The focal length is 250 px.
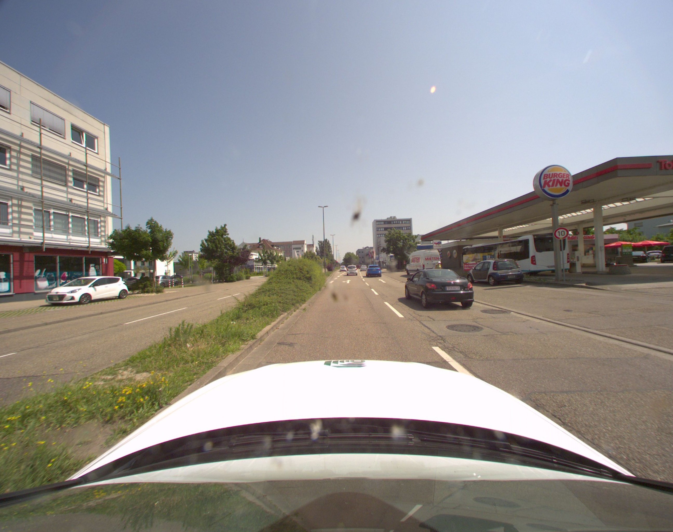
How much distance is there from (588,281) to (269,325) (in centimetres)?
1515

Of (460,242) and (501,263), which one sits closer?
(501,263)

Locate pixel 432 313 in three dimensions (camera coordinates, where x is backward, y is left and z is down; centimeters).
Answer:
(-771, -278, 149)

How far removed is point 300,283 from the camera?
10228 millimetres

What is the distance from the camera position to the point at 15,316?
1055 centimetres

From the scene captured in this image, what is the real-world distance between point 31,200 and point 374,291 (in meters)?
22.4

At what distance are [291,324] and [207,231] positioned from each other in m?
28.2

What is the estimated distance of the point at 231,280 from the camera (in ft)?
102

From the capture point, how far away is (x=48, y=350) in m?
5.50

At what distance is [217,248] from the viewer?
29207mm

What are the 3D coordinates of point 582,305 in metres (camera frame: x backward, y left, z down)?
(-7.61, -7.30, 1.21)

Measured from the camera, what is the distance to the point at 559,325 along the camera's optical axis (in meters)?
5.97

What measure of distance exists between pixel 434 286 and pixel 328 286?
11.2 metres

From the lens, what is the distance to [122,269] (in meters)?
32.0

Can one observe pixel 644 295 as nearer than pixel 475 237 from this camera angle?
Yes

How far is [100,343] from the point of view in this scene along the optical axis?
5.80 meters

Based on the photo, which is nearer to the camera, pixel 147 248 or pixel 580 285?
pixel 580 285

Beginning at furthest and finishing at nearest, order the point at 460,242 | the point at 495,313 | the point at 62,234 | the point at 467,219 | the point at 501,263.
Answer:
the point at 460,242
the point at 467,219
the point at 62,234
the point at 501,263
the point at 495,313

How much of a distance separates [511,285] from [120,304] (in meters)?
20.7

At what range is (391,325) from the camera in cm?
635

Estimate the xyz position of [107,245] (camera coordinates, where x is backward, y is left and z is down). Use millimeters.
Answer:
(-21193, 19656, -1611)

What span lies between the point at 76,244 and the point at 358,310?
22966mm

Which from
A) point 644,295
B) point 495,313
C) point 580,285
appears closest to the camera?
point 495,313
